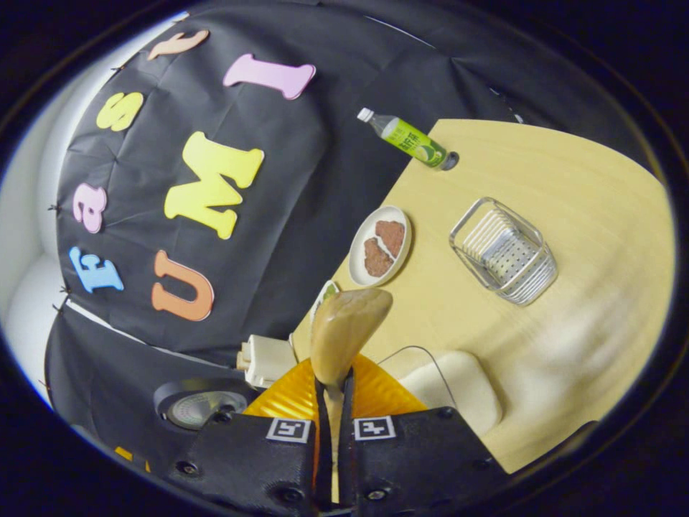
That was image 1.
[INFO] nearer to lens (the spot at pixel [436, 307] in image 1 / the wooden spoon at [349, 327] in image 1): The wooden spoon at [349, 327] in image 1
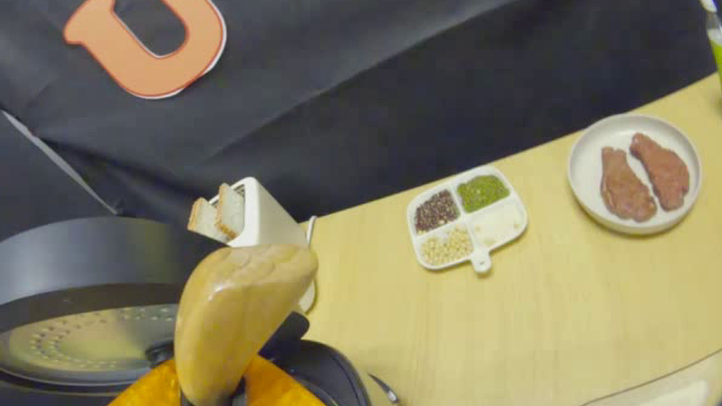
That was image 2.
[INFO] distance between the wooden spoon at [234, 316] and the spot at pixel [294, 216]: 0.74 meters
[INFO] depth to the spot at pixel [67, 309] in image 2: 0.11 meters
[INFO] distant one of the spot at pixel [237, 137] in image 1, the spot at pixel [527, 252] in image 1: The spot at pixel [237, 137] in image 1
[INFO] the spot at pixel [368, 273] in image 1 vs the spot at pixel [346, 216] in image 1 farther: The spot at pixel [346, 216] in image 1
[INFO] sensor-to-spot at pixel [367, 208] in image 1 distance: 0.74 meters
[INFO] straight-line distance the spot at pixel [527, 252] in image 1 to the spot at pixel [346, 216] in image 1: 0.60 meters
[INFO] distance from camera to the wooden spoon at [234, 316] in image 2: 0.09 meters
